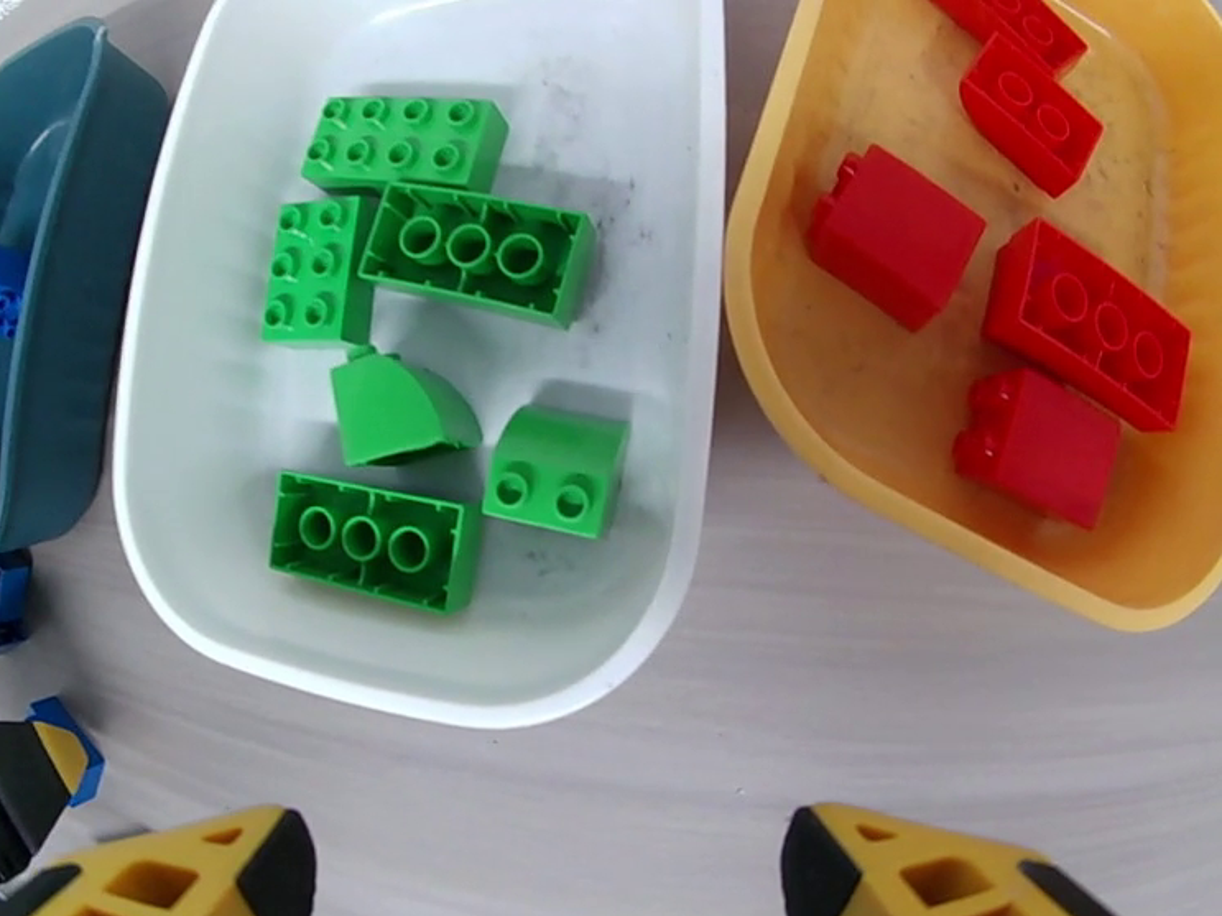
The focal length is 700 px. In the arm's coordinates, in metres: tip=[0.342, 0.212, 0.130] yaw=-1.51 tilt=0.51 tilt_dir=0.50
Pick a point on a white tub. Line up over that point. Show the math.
White tub: pixel (170, 331)
Spot straight below the gripper: (661, 664)
Error right in the picture ~ -0.136 m
Error up in the picture ~ 0.101 m
Picture right, in the arm's axes = (cos(yaw), sin(yaw)) = (cos(-1.51), sin(-1.51)) = (0.061, -0.998)
Picture up, in the arm's axes = (-sin(yaw), cos(yaw)) = (0.998, 0.061)
Move = error right * picture right + error up * picture up = -0.136 * (0.061, -0.998) + 0.101 * (0.998, 0.061) = (0.093, 0.142) m
Target = tip + move = (0.342, 0.212) + (0.093, 0.142) = (0.435, 0.354) m
Length of the move = sqrt(0.093**2 + 0.142**2) = 0.170 m
Lined up before the move (within 0.02 m)? 0.170 >= 0.02, so no
